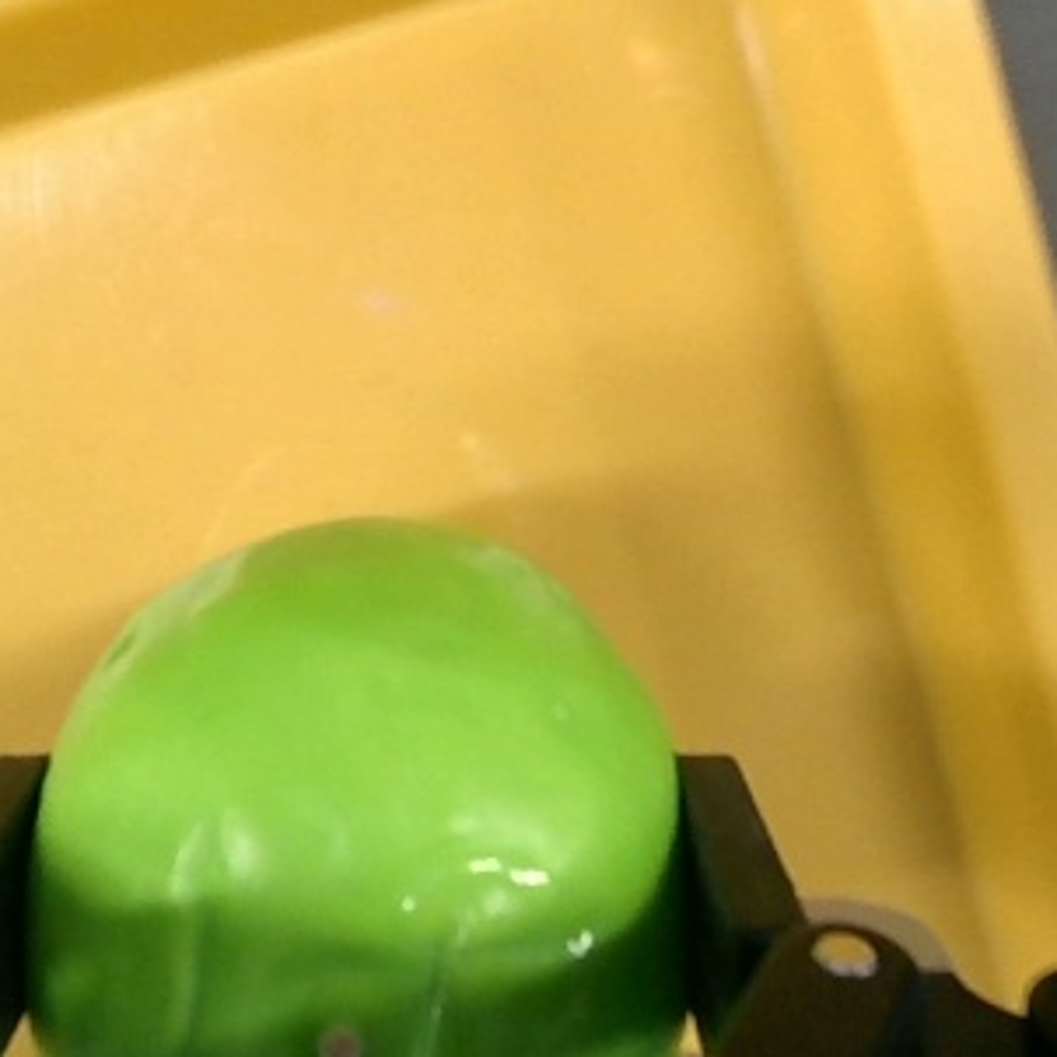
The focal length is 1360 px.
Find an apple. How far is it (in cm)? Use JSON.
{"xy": [358, 939], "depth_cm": 11.9}
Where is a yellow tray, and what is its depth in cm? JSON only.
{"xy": [498, 145], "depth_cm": 20.6}
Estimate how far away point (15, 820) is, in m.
0.140
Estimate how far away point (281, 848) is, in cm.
12.1
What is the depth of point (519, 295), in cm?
20.7
